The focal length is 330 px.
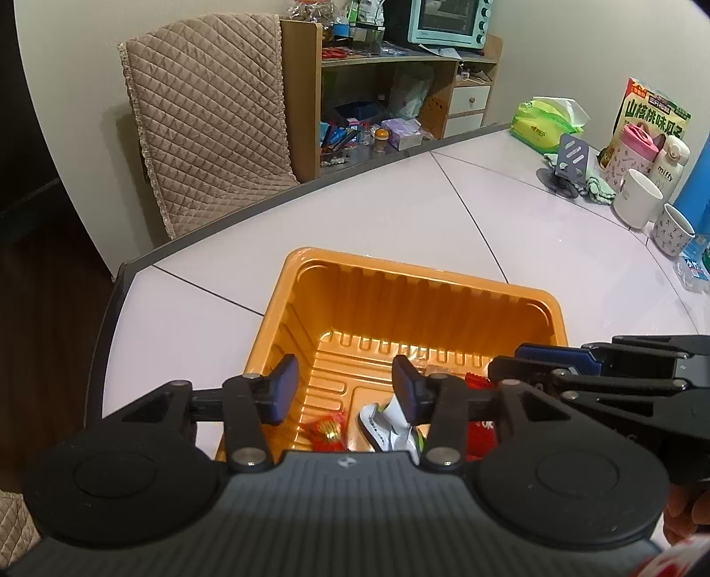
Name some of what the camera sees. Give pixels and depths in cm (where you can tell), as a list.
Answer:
- seed bag [652, 111]
- wooden shelf [440, 95]: 107.2 cm
- pink bottle [630, 155]
- quilted chair [209, 133]: 78.1 cm
- small red candy packet [325, 429]: 21.8 cm
- orange plastic bin [399, 284]: 23.6 cm

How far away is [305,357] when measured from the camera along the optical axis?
0.238 metres

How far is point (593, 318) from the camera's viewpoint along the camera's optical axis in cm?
29.9

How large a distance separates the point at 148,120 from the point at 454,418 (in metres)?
0.889

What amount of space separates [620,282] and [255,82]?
93.2 cm

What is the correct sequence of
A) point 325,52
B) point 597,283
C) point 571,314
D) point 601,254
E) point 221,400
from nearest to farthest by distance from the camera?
point 221,400 → point 571,314 → point 597,283 → point 601,254 → point 325,52

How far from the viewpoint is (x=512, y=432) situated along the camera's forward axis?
0.064 m

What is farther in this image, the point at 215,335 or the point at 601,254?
the point at 601,254

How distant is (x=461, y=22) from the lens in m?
0.934

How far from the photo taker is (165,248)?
1.070 feet

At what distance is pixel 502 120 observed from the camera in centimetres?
120.9

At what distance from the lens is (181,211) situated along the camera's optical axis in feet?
2.828

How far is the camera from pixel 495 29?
0.971 meters

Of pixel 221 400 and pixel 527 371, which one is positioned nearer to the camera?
pixel 221 400

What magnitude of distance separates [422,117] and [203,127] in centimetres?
83.0

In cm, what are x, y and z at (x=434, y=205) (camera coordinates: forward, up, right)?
(40.0, 9.5, 11.1)

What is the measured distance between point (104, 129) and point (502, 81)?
150.6cm

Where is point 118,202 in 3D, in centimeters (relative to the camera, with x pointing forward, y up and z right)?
(95.2, 27.9, -81.1)
